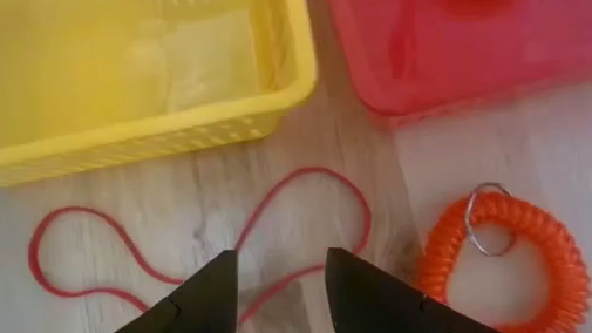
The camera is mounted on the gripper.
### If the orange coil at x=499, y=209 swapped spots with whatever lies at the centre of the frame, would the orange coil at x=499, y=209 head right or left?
left

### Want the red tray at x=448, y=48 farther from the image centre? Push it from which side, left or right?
left

